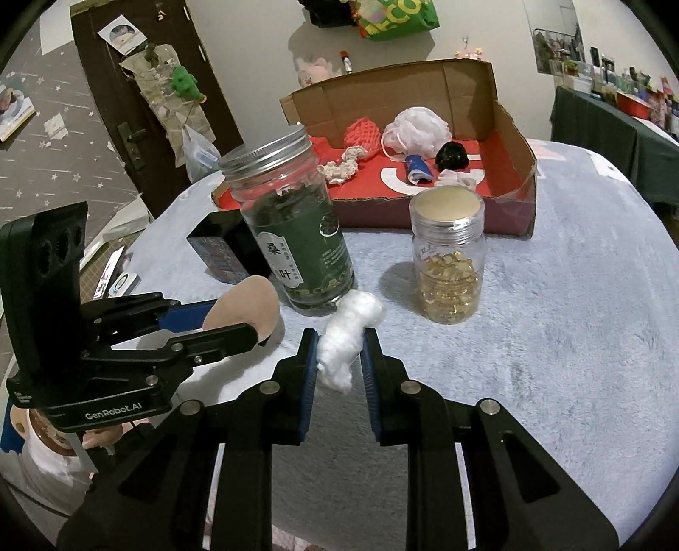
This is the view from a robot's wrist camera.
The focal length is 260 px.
1. I want the one farther from the camera, the spot at (466, 357) or the spot at (133, 194).
the spot at (133, 194)
2. Need depth of the spot at (373, 131) from the camera. Give it in millimeters.
The camera is 362 mm from the spot at (373, 131).
3. What distance is the spot at (551, 341) from the camera at in millimeters?
About 117 mm.
4. Tell me the distance between the spot at (377, 229) and the spot at (133, 194). Give it in millimeters.
Approximately 1190 mm.
5. Which is nearer to us in this shot, the spot at (261, 202) or the spot at (377, 229)?
That's the spot at (261, 202).
6. What's the depth of the spot at (520, 390) in this frame in millimeters?
I'd estimate 107 mm.
7. What is the Euclidean distance between the spot at (466, 357) and the spot at (520, 390) in millimeters?
Just about 40 mm.
8. Please determine how far apart the spot at (373, 131) and the spot at (551, 341) are. Give it in millimeters.
It comes to 365 mm.
